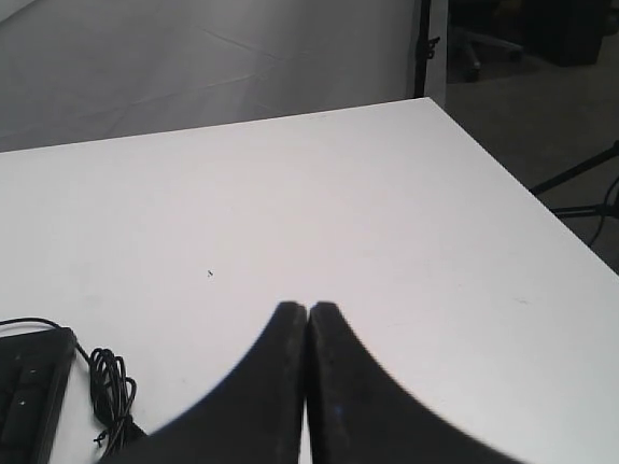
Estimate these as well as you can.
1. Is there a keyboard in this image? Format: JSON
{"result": true}
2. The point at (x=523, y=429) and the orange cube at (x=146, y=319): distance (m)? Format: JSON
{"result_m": null}
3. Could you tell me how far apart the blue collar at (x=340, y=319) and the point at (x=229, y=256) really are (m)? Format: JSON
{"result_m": null}
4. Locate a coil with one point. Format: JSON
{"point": [113, 397]}
